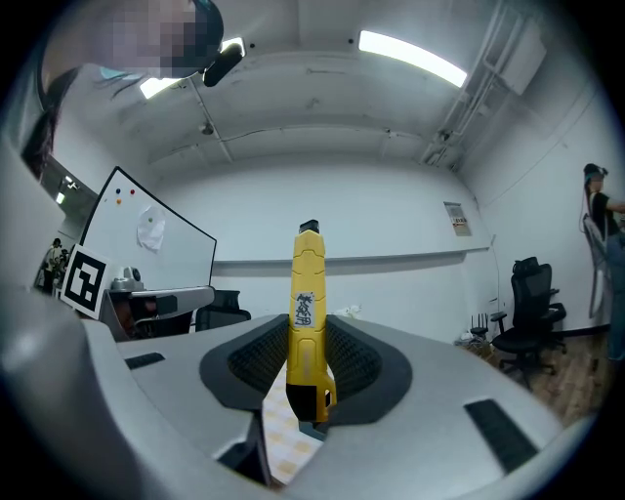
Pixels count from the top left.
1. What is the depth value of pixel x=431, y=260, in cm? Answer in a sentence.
Seen from the camera, pixel x=431, y=260 lies at a depth of 152.0 cm.
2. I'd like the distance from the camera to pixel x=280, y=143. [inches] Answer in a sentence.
Pixel x=280, y=143 is at a depth of 72.0 in.
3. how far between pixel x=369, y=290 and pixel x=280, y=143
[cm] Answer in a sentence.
The actual distance between pixel x=369, y=290 and pixel x=280, y=143 is close to 222.4 cm.
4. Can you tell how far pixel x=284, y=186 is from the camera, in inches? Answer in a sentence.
The distance from the camera to pixel x=284, y=186 is 69.3 in.
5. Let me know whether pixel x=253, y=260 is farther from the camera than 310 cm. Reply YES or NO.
NO.
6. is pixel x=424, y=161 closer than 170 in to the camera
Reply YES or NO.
YES.
